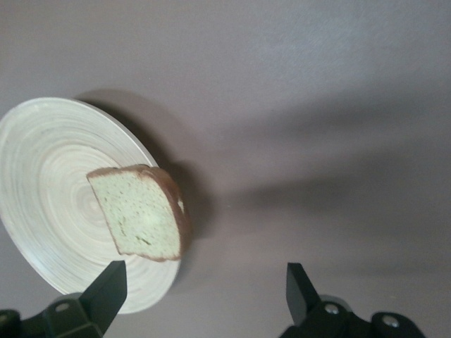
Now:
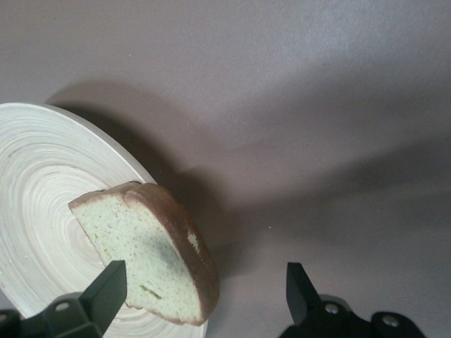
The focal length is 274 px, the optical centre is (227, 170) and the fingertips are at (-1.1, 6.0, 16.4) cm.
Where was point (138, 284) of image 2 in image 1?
[134, 235]
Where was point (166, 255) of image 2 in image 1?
[162, 213]
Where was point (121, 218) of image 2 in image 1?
[133, 187]
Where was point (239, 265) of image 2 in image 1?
[206, 230]
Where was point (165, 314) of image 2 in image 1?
[151, 255]
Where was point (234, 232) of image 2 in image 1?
[205, 207]
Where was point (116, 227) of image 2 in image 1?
[127, 193]
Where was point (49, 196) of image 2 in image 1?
[66, 167]
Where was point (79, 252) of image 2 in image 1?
[83, 212]
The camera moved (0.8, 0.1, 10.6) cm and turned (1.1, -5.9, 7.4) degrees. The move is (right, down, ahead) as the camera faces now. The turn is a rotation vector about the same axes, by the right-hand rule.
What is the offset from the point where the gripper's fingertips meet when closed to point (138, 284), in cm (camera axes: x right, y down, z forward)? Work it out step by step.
Same point in image 1: (134, 235)
Lens distortion: small
Corrected for the turn = (134, 235) rotated by (-1.1, 5.9, -7.4) degrees = (173, 248)
Shift in y = 248 - 284 = -36 px
Pixels from centre = 248 - 170 = 78 px
Depth = (focal length * move down - pixels from centre * move ahead) / shift = (274 * 0.1 - 78 * 10.6) / (-36) = (27.4 - 826.8) / (-36) = -799.4 / (-36) = 22.2 cm
Right of the camera: about -7.3 cm
Down from the camera: about 9.4 cm
Offset = (right, down, depth) - fingertips = (-7.3, 9.4, 22.2) - (-1.1, 6.0, 16.4) = (-6.2, 3.4, 5.8) cm
Would closing now pinch that exact spot? no
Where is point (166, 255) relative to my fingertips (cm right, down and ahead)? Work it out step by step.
Same point in image 1: (162, 213)
Lens distortion: small
Corrected for the turn = (162, 213) rotated by (-1.1, 5.9, -7.4) degrees = (197, 224)
Shift in x = 197 - 166 = 31 px
Pixels from centre = 197 - 227 = -30 px
Depth = (focal length * move right - pixels from centre * move ahead) / shift = (274 * 0.8 - (-30) * 10.6) / 31 = (219.2 - (-318)) / 31 = 537.2 / 31 = 17.3 cm
Right of the camera = (x - centre x) * depth / focal length = (166 - 227) * 17.3 / 274 = -3.9 cm
Down from the camera = (y - centre y) * depth / focal length = (255 - 170) * 17.3 / 274 = 5.4 cm
Offset = (right, down, depth) - fingertips = (-3.9, 5.4, 17.3) - (-1.1, 6.0, 16.4) = (-2.8, -0.6, 0.9) cm
Would closing now pinch that exact spot? maybe
